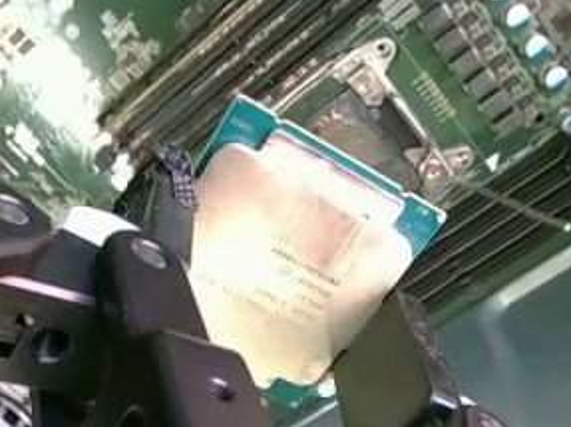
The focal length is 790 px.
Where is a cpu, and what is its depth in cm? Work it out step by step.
Position in the image: (303, 247)
Edge pixels: (198, 198), (373, 315)
Size in the image = √((373 - 198)² + (315 - 198)²) = 211 px
Actual size ≈ 4.2 cm
Distance = focal length · actual size / size in the image = 790 · 4.2 / 211 = 15.7 cm
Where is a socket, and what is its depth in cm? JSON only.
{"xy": [390, 78], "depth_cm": 30.9}
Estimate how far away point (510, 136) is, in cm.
31.9
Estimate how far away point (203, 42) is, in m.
0.304
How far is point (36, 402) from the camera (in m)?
0.113
